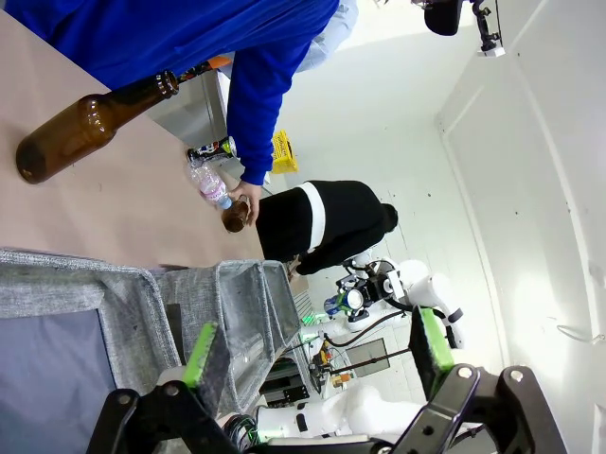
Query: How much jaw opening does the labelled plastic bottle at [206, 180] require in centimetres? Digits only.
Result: 6
